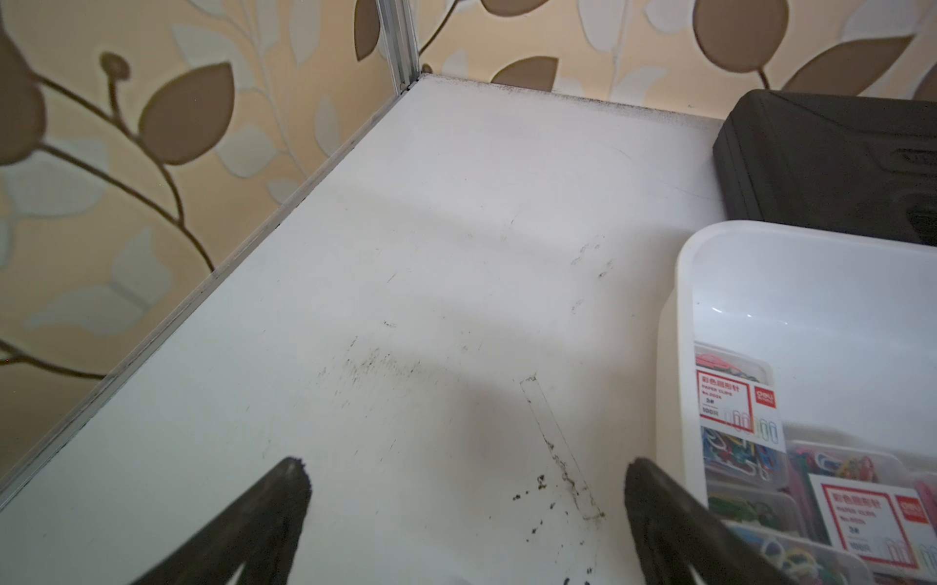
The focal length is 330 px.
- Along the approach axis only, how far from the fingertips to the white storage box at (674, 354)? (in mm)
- I'd say 75 mm.
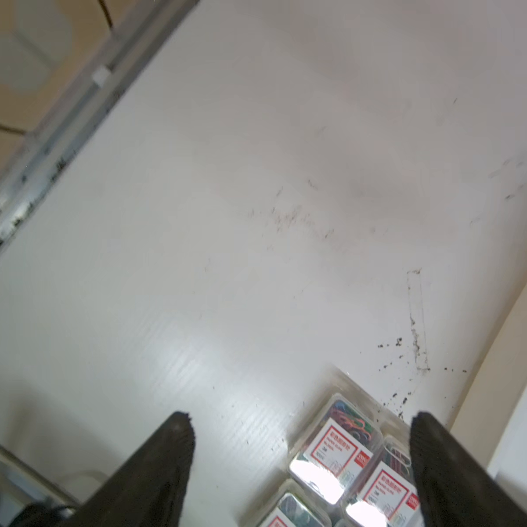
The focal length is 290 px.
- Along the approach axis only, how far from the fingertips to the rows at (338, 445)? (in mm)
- I'd say 85 mm.
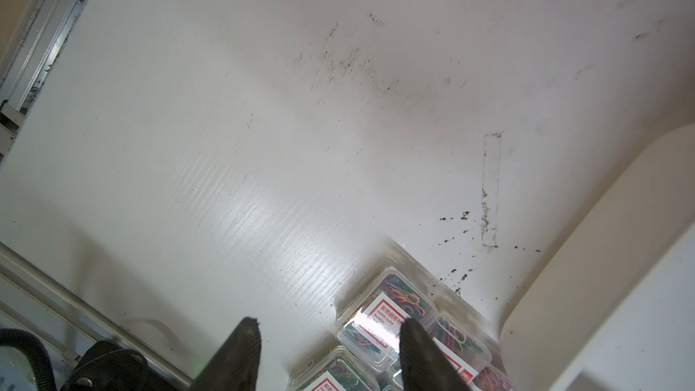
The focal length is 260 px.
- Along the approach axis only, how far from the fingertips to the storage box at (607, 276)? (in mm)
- I'd say 48 mm.
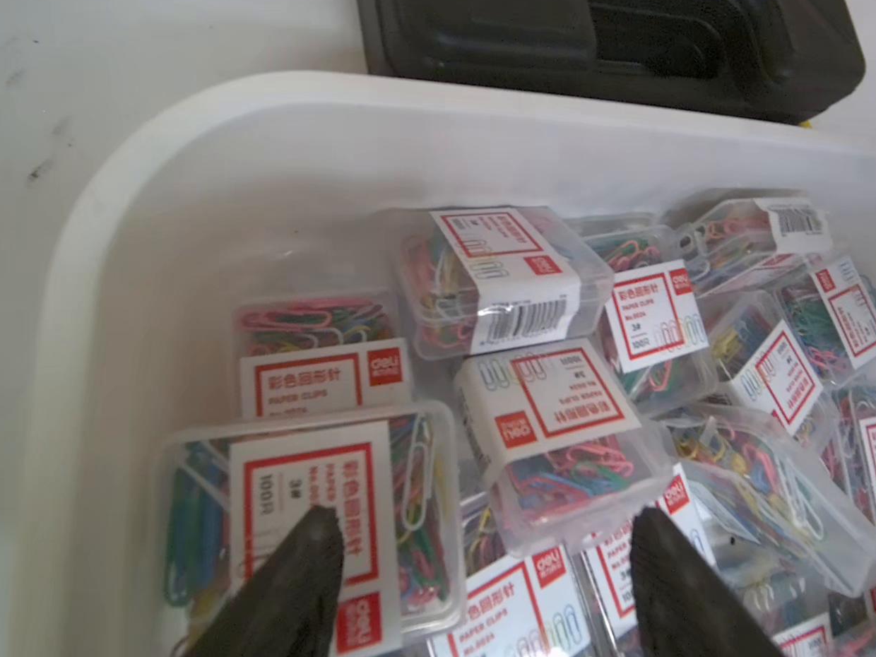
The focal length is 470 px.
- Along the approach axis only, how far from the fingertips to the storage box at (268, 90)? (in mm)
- I'd say 54 mm.
